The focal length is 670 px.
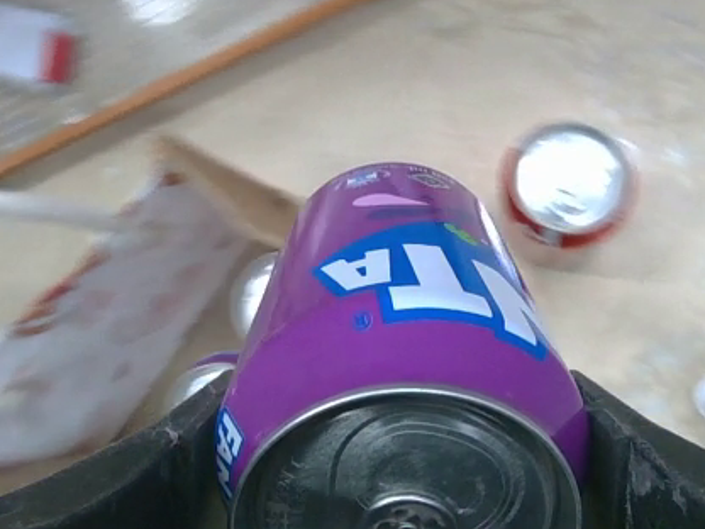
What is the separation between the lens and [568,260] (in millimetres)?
422

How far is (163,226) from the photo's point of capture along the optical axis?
14.02 inches

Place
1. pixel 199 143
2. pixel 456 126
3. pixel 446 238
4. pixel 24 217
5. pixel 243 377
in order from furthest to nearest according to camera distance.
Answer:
pixel 199 143, pixel 456 126, pixel 24 217, pixel 446 238, pixel 243 377

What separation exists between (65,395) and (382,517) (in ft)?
1.097

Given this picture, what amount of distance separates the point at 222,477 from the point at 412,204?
2.82 inches

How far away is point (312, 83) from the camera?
0.475 meters

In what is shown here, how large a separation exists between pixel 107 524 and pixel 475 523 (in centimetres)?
5.3

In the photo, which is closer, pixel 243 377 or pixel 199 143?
pixel 243 377

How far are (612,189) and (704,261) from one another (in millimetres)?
136

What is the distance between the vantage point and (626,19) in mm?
432

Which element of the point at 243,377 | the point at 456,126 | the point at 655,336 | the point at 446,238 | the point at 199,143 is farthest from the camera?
the point at 199,143

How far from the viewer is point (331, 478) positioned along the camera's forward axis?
9.8 centimetres

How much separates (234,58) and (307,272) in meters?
0.375

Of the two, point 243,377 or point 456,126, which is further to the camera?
point 456,126

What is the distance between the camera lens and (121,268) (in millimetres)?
355

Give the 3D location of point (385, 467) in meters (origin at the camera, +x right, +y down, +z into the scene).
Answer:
(0.005, 0.030, 0.097)

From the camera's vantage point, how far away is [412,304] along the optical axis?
105mm

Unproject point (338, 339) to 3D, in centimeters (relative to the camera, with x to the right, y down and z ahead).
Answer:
(-0.2, 1.2, 10.2)

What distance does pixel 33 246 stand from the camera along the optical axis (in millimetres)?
509

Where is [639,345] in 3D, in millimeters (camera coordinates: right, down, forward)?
(182, 51, 406)

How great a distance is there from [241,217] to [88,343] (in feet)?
0.452

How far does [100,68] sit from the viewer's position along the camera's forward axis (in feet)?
1.679
